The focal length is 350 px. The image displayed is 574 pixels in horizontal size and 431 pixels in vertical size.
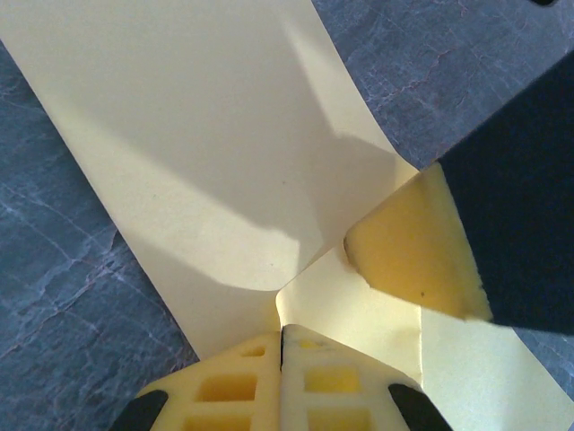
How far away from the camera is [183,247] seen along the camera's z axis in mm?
93

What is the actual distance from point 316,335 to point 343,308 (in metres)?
0.024

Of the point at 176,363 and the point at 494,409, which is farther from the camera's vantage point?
the point at 494,409

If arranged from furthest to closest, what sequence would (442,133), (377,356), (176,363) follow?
(442,133), (377,356), (176,363)

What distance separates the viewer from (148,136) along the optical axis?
3.79 inches

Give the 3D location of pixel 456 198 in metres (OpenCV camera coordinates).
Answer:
(0.035, -0.004, 0.071)

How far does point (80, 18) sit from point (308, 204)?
0.083m

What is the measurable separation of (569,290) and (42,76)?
128 millimetres

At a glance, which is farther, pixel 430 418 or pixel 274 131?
pixel 274 131

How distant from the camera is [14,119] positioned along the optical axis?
0.086 m

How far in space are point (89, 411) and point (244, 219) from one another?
0.190 ft

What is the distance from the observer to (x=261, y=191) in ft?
0.346

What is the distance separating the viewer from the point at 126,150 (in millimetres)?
93

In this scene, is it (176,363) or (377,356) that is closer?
(176,363)

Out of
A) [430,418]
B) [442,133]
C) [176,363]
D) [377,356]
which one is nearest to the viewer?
[430,418]

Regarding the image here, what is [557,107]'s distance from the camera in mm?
62

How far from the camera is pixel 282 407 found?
0.058 metres

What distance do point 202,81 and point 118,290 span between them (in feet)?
0.213

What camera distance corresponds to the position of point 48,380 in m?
0.075

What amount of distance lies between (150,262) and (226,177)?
0.104 feet

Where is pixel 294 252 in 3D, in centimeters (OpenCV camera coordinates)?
(0.4, 1.1, 10.5)

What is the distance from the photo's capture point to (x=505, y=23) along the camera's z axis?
191mm

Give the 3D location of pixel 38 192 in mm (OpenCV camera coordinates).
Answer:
(-59, -6, 84)
